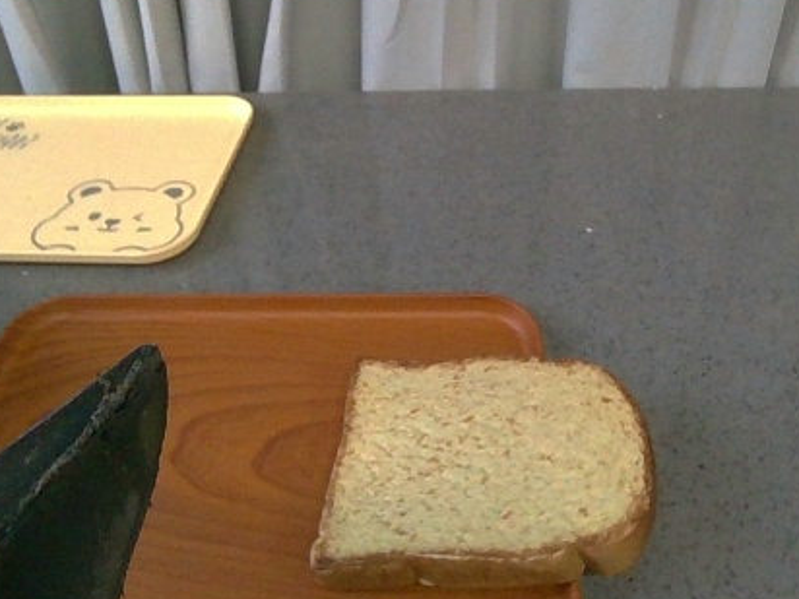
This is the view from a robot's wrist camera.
With the gripper opened to 300 millimeters, will the top slice fit between the fingers?
[A] Yes
[B] No
[A]
hey which is further back, the top slice or the wooden tray at (260,367)
[A] the top slice
[B] the wooden tray
[B]
